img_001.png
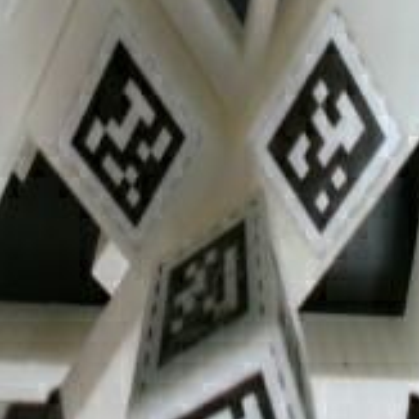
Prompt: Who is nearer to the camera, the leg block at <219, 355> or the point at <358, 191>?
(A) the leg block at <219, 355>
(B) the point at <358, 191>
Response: (A)

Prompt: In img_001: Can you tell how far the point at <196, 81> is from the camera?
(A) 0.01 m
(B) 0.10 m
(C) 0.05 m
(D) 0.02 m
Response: (B)

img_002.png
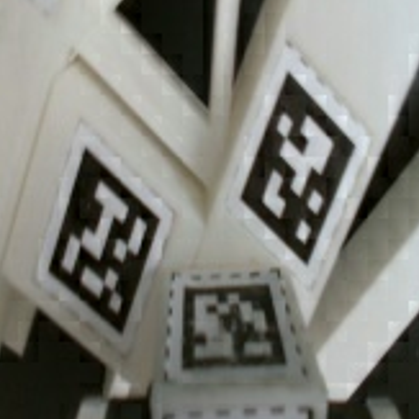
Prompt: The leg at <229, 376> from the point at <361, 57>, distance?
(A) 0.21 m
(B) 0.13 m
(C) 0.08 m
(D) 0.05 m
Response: (D)

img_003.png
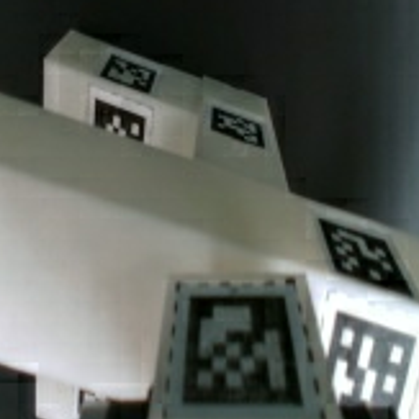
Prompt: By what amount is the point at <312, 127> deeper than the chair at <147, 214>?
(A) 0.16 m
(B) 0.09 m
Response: (B)

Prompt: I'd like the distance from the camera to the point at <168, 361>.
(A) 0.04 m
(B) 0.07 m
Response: (B)

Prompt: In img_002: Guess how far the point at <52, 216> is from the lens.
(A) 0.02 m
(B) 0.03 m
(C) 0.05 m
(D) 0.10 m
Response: (D)

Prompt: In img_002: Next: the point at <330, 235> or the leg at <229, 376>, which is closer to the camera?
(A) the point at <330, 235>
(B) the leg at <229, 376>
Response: (B)

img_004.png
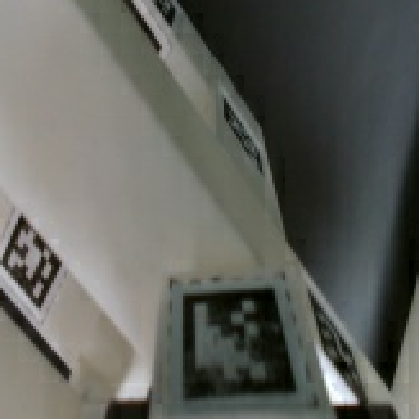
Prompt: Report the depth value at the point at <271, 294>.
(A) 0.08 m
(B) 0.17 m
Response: (A)

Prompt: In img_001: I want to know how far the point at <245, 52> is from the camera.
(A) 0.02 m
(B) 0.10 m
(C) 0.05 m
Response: (B)

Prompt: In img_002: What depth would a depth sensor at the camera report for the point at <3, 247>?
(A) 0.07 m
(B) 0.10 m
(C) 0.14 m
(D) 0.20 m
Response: (B)

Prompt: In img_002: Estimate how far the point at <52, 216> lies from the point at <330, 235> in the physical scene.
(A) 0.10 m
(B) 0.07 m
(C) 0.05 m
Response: (B)

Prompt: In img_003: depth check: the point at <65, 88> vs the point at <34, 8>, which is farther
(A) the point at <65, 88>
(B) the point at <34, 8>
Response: (B)

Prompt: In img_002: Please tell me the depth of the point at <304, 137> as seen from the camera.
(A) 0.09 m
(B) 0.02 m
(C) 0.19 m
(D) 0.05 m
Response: (A)

